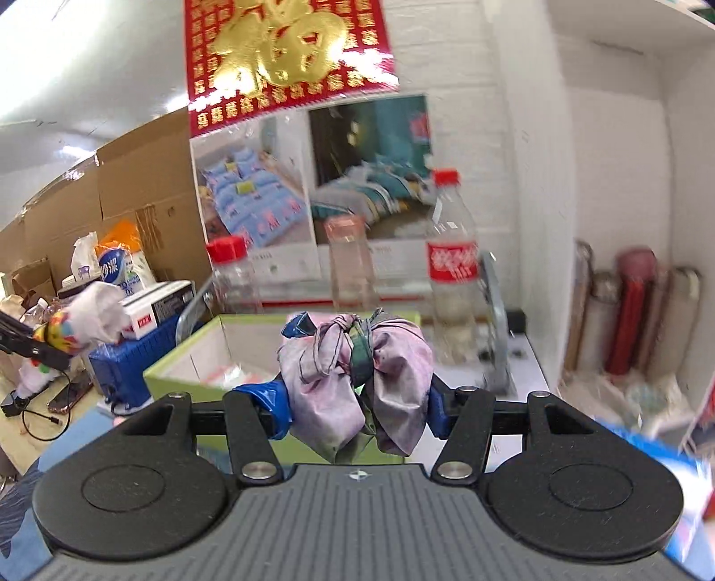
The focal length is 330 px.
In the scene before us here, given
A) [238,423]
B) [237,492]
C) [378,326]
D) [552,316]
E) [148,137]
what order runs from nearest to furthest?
[237,492], [238,423], [378,326], [552,316], [148,137]

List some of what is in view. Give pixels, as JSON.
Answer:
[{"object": "green box", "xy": [183, 376]}]

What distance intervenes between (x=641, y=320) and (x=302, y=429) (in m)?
0.60

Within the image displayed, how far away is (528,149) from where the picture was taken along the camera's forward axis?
35.5 centimetres

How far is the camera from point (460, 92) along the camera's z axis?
419 millimetres

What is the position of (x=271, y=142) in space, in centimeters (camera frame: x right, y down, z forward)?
(-13.9, -23.9, 48.4)

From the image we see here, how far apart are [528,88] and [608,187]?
0.805 feet

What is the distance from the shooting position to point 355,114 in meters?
0.45

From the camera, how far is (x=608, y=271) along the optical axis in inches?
17.44

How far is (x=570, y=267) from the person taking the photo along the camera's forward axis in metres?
0.28

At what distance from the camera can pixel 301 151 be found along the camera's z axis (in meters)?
0.48

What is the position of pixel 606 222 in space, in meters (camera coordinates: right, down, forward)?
(0.409, -0.114, 0.431)

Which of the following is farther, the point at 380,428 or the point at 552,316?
the point at 552,316

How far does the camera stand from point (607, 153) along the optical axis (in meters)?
0.39

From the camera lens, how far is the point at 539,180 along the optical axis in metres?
0.34

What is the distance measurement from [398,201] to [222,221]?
30.3cm

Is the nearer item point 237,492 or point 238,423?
point 237,492

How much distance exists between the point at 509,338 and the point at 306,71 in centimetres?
51.6
